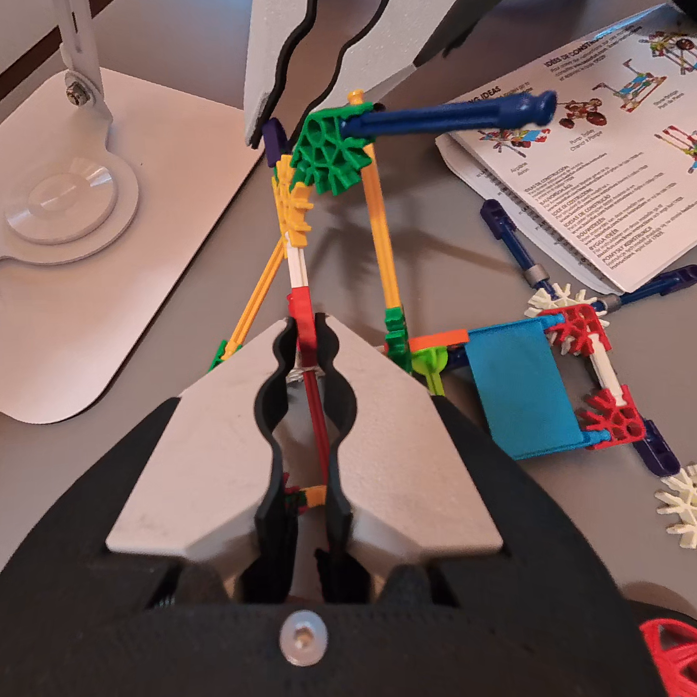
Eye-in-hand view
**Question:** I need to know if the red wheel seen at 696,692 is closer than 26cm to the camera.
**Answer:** Yes.

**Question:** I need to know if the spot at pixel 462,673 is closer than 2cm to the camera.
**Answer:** No.

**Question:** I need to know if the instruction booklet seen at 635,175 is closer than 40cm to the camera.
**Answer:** Yes.

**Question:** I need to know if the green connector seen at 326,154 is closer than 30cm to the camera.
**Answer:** Yes.

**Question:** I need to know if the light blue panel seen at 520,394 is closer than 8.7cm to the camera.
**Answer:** No.

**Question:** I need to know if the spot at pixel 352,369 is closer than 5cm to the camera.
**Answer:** No.

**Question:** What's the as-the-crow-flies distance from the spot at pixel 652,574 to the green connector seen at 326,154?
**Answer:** 20.4cm.

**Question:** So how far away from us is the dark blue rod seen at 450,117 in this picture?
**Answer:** 10.2cm.

